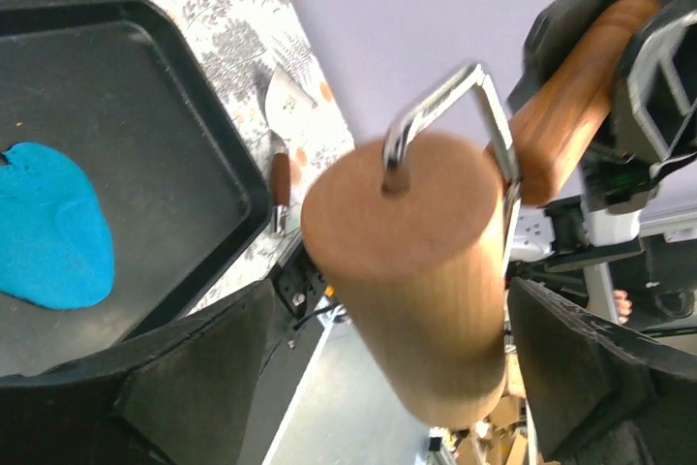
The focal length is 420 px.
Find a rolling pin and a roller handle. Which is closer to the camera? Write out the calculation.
Rolling pin: at (409, 215), depth ≈ 7.6 cm
Roller handle: at (555, 123), depth ≈ 14.4 cm
Compare the depths: 7.6 < 14.4
Closer: rolling pin
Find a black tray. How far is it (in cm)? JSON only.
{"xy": [99, 91], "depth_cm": 33.8}
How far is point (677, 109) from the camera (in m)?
0.177
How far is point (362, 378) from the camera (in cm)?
62.7
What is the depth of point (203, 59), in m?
0.461
